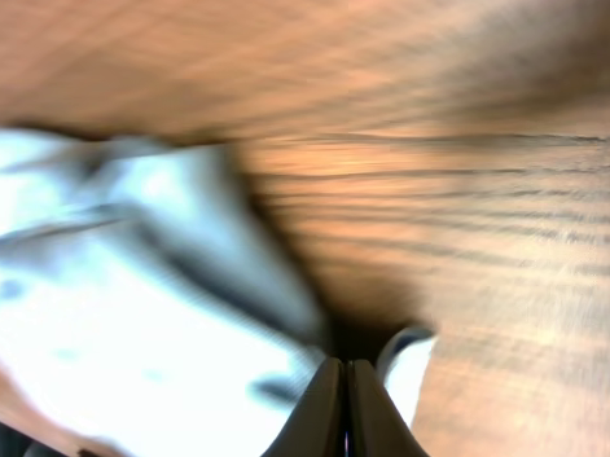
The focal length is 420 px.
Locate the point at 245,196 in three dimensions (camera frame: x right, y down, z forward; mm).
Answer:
(-21, -12, 156)

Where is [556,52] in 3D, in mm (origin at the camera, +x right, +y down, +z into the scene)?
(53, -37, 84)

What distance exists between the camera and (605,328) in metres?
0.11

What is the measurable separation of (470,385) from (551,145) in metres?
0.10

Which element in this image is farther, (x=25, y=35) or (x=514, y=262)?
(x=25, y=35)

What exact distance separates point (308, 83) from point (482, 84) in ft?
0.15

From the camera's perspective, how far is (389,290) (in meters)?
0.14

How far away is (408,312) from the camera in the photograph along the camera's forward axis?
0.15 meters

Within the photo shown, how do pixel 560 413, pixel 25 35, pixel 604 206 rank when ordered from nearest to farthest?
1. pixel 604 206
2. pixel 560 413
3. pixel 25 35

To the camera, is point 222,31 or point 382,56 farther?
point 222,31

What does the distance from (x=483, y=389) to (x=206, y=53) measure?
5.82 inches

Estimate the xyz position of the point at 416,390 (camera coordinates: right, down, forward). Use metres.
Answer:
(0.044, 0.064, 0.161)

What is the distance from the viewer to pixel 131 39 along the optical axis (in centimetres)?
14.3

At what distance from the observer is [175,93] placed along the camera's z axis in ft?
0.48

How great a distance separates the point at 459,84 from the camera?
97mm

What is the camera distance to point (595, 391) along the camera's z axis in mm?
123

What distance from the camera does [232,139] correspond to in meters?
0.14

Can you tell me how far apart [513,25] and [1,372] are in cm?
63.4

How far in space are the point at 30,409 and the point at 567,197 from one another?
2.207 feet

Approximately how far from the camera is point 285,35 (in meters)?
0.11

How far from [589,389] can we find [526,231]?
0.200 ft

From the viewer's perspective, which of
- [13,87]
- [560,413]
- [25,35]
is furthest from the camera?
[13,87]

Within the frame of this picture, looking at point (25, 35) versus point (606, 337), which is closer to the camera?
point (606, 337)
